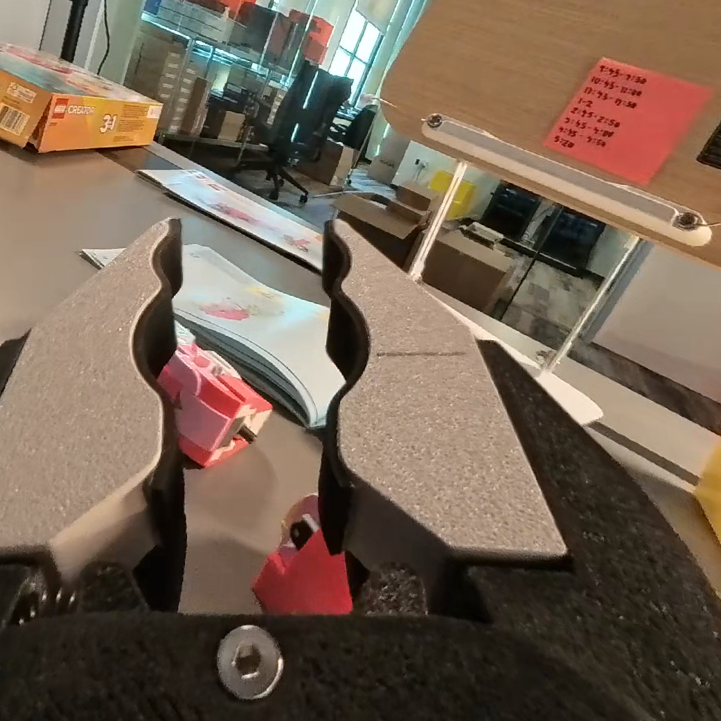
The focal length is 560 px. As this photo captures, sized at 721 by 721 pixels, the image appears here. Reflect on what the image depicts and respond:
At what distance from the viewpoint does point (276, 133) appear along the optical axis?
3781 millimetres

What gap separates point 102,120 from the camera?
1.777 ft

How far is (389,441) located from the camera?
0.265 ft

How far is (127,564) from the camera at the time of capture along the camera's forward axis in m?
0.073

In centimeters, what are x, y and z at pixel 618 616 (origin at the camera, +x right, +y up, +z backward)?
(2.5, -2.5, -6.8)

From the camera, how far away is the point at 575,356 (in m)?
3.603

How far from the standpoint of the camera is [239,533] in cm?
21.7

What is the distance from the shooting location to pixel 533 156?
1.425 ft

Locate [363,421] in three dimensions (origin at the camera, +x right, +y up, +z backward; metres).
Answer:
(-0.001, -0.008, -0.083)

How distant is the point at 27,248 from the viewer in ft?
1.032

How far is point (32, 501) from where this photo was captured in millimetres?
65

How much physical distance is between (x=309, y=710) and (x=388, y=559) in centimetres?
2.5

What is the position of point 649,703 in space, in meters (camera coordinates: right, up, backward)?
(0.025, -0.030, -0.062)
